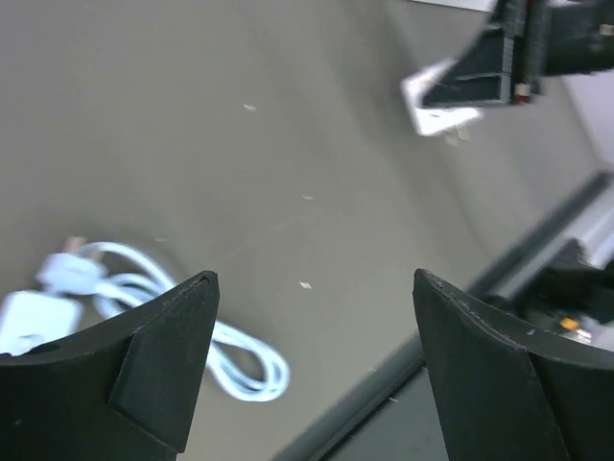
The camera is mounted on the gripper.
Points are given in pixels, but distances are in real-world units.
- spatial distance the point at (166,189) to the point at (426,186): 29.6 cm.
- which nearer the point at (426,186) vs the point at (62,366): The point at (62,366).
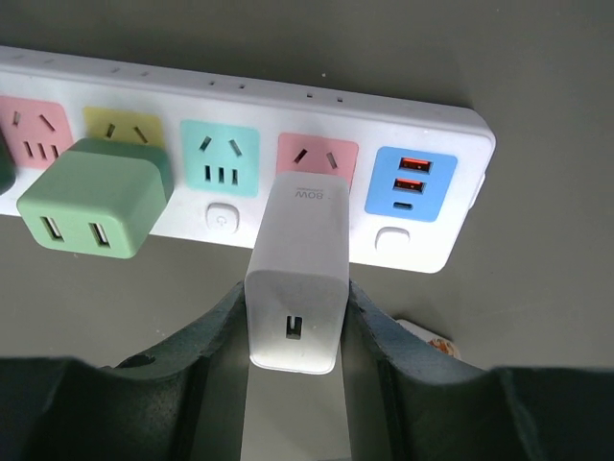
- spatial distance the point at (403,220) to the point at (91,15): 16.5 cm.
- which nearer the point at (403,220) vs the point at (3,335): The point at (403,220).
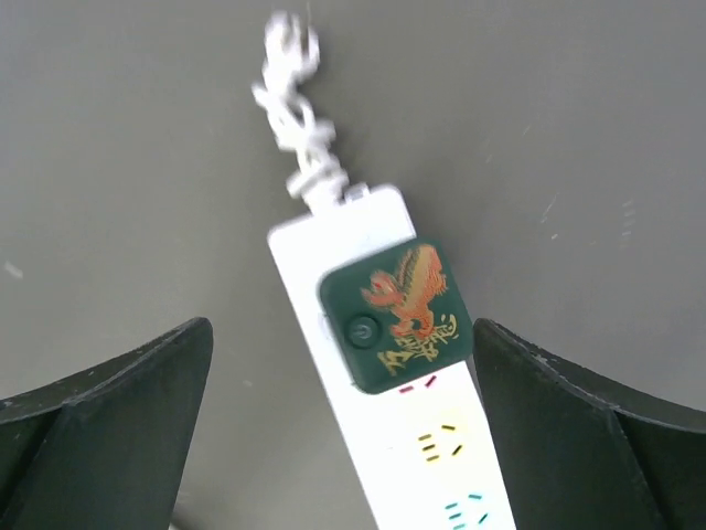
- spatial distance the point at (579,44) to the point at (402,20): 10.6 cm.
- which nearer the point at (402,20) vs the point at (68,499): The point at (68,499).
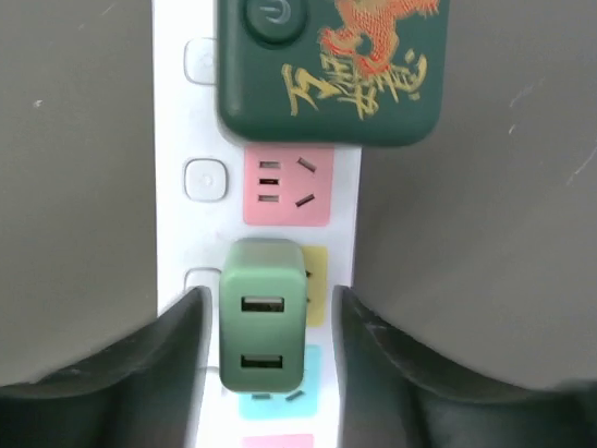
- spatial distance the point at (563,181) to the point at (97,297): 22.8 cm.
